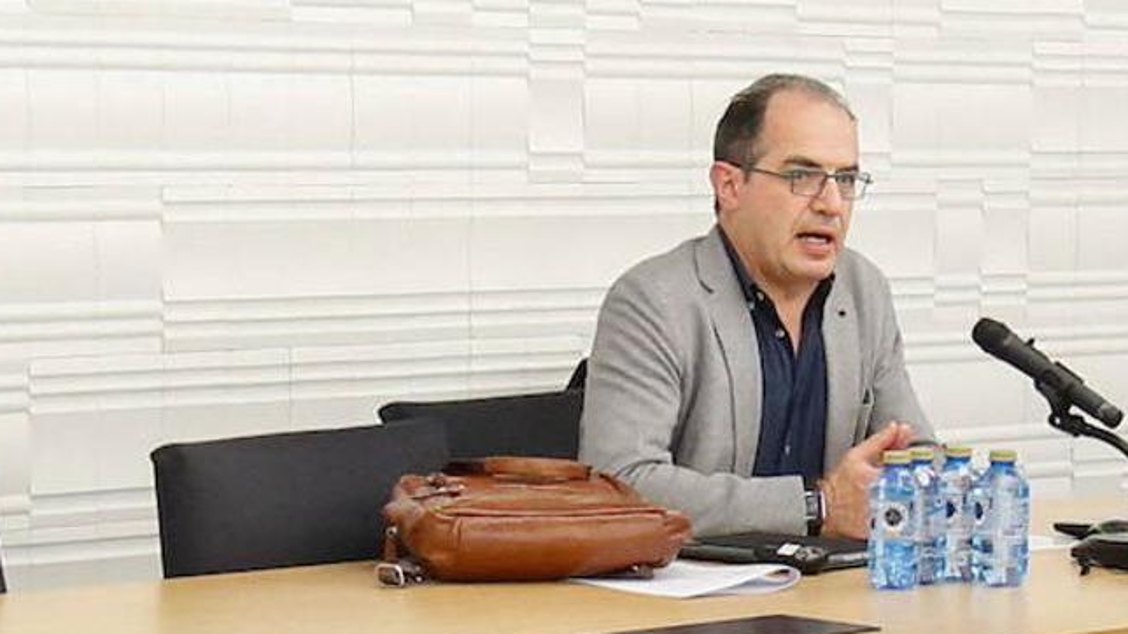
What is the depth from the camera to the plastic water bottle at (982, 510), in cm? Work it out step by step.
Edges: (982, 458), (979, 585)
Real size across the view ≈ 15.9 cm
Size in pixels = √((982 − 979)² + (585 − 458)²) = 127 px
Focal length ≈ 3110 px
Distance = focal length × real size ÷ size in pixels = 3110 × 15.9 ÷ 127 = 389.4 cm
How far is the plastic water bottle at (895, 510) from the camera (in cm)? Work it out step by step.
Edges: (899, 449), (892, 590)
Real size across the view ≈ 17.6 cm
Size in pixels = √((899 − 892)² + (590 − 449)²) = 141 px
Distance = focal length × real size ÷ size in pixels = 3110 × 17.6 ÷ 141 = 388.2 cm
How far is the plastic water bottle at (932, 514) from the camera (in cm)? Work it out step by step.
Edges: (927, 443), (929, 584)
Real size across the view ≈ 17.7 cm
Size in pixels = √((929 − 927)² + (584 − 443)²) = 141 px
Distance = focal length × real size ÷ size in pixels = 3110 × 17.7 ÷ 141 = 390.4 cm
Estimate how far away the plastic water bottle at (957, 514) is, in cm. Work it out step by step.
Edges: (956, 444), (954, 583)
Real size across the view ≈ 17.4 cm
Size in pixels = √((956 − 954)² + (583 − 444)²) = 139 px
Distance = focal length × real size ÷ size in pixels = 3110 × 17.4 ÷ 139 = 389.3 cm
